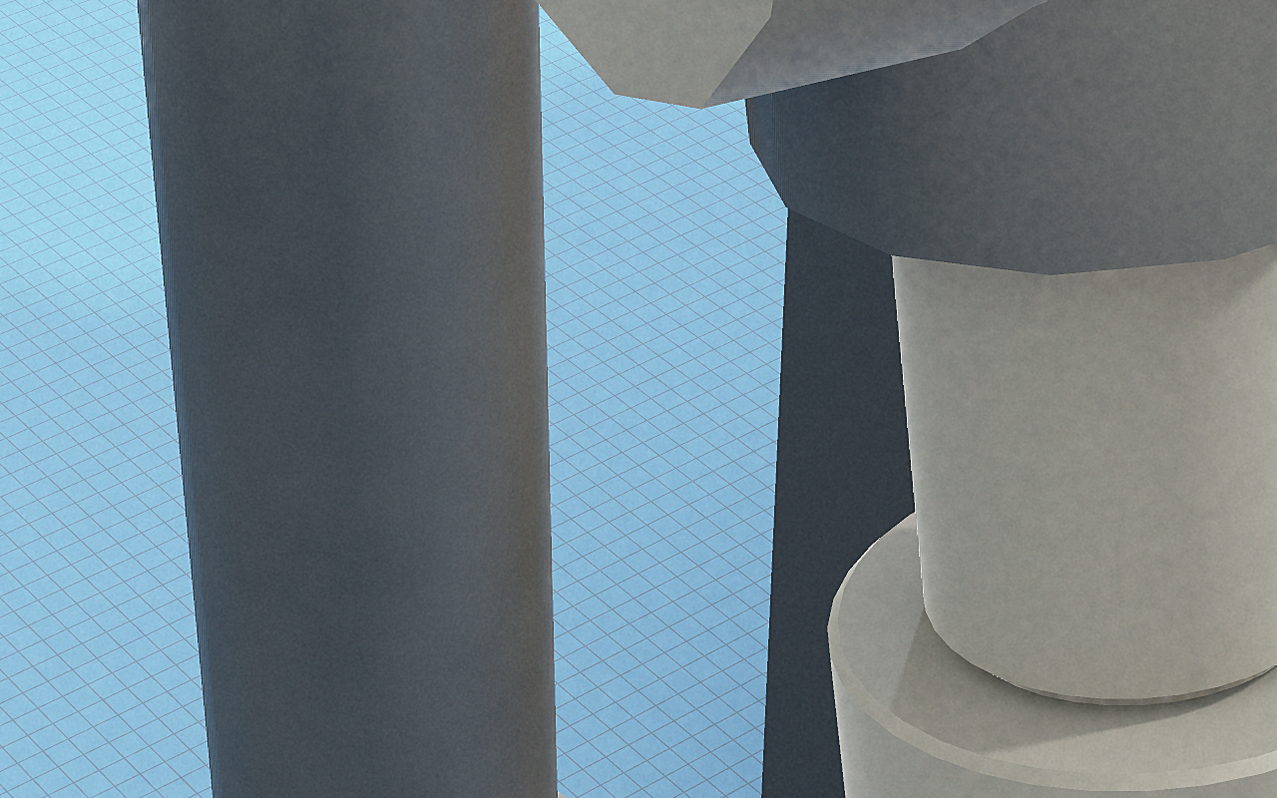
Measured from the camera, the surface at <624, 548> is 126.2 centimeters away.
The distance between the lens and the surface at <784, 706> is 106.0 centimeters.
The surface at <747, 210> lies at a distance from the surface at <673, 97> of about 106.8 centimeters.
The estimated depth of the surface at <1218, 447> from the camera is 40.6 centimeters.
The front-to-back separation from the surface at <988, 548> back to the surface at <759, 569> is 83.3 centimeters.
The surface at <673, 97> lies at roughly 36.6 centimeters from the camera.
